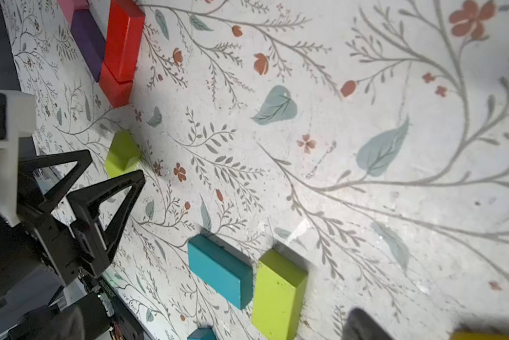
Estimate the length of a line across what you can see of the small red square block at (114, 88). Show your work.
Physical span ~ 3.4 cm
Endpoints: (99, 78), (129, 99)
Span in pixels = sqrt((129 - 99)**2 + (99 - 78)**2) = 37 px
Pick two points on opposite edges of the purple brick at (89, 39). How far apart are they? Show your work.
Physical span ~ 5.9 cm
Endpoints: (75, 11), (102, 65)
Span in pixels = sqrt((102 - 75)**2 + (65 - 11)**2) = 60 px
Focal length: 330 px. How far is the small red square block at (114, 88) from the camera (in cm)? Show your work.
Depth = focal length * physical span / span in pixels = 330 * 3.4 / 37 = 30.3 cm
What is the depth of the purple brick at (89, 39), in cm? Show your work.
Depth = focal length * physical span / span in pixels = 330 * 5.9 / 60 = 32.5 cm
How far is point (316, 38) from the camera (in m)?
0.162
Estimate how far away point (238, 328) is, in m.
0.286
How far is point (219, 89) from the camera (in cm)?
22.2
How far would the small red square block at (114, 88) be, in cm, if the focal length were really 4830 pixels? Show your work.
Depth = focal length * physical span / span in pixels = 4830 * 3.4 / 37 = 443.8 cm
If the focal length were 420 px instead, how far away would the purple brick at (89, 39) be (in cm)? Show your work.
Depth = focal length * physical span / span in pixels = 420 * 5.9 / 60 = 41.3 cm
